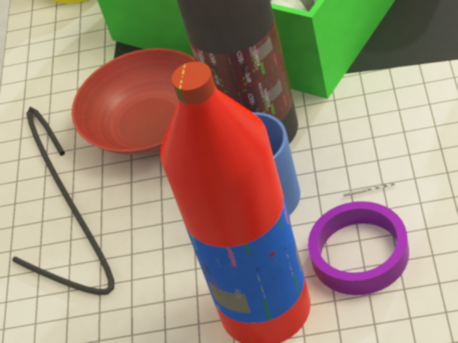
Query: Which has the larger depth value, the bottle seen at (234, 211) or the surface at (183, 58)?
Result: The surface at (183, 58).
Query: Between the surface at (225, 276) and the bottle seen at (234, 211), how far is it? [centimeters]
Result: 9.1 cm.
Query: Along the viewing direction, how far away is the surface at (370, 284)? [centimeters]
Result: 103.7 cm.
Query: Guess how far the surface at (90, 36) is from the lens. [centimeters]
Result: 138.2 cm.
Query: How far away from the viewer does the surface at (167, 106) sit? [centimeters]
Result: 126.5 cm.
